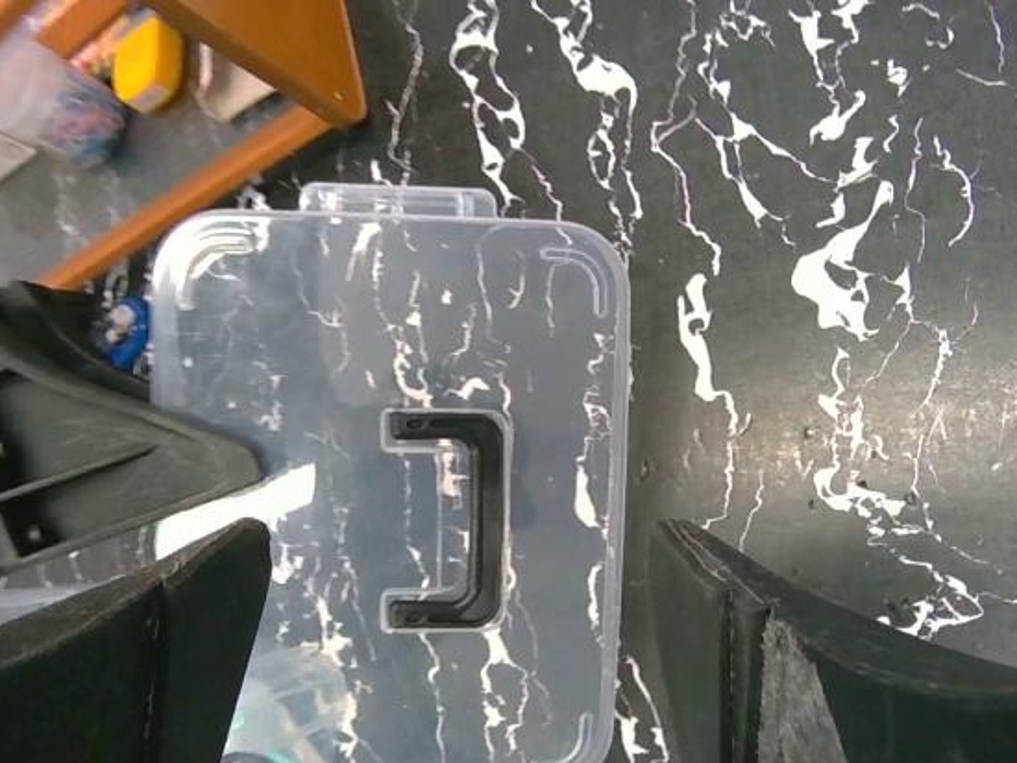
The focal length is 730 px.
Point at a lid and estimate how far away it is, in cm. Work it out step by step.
Pixel: (415, 351)
Edges: (230, 500), (622, 500)
Apparent size = 622 - 230 = 392 px
Real size ≈ 14.5 cm
Depth = focal length * real size / apparent size = 730 * 14.5 / 392 = 27.0 cm
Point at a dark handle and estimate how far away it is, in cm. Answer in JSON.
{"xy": [468, 610], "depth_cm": 26.4}
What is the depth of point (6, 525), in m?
0.22
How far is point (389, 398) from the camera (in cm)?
25.8
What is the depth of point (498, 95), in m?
0.35
